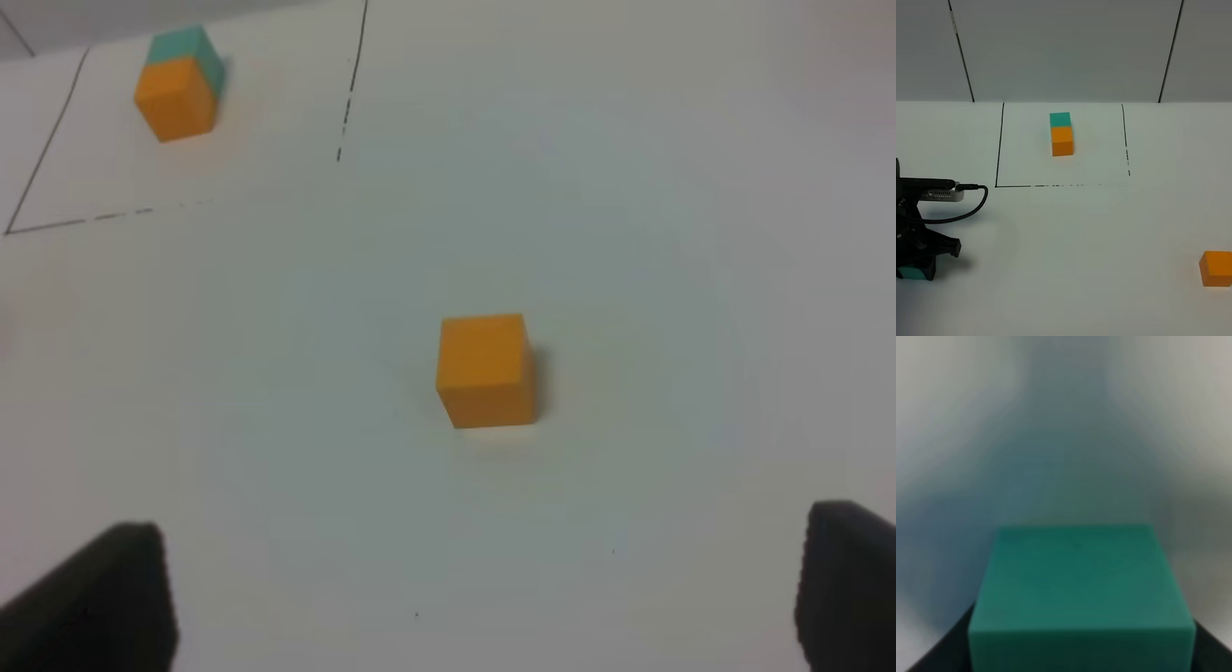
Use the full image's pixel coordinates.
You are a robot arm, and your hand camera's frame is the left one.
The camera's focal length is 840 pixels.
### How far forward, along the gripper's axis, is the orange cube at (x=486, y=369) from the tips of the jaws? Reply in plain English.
For the fingertips to be even with the orange cube at (x=486, y=369), the arm must advance 24.4 cm.

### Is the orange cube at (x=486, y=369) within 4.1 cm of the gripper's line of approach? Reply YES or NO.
NO

